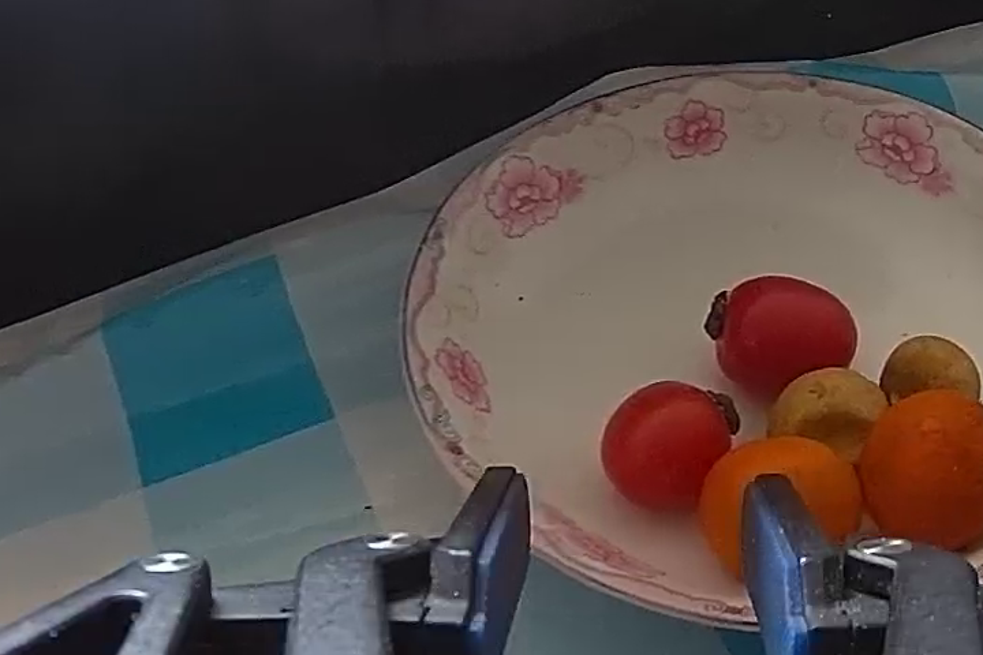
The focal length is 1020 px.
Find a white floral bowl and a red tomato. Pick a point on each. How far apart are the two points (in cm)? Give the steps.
White floral bowl: pixel (561, 280), depth ≈ 27.1 cm
Red tomato: pixel (668, 434), depth ≈ 21.2 cm
Gap across the image ≈ 4.1 cm
Depth gap = 27.1 - 21.2 = 5.9 cm
Straight-line distance = sqrt(gap across the image^2 + depth gap^2) = sqrt(4.1^2 + 5.9^2) = 7.2 cm
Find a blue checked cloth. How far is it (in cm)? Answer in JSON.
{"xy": [220, 410], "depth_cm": 24.6}
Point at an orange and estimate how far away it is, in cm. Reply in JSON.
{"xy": [828, 466], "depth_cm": 19.8}
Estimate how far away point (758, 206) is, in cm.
29.1
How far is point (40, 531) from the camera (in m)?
0.216
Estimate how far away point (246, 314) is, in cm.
26.1
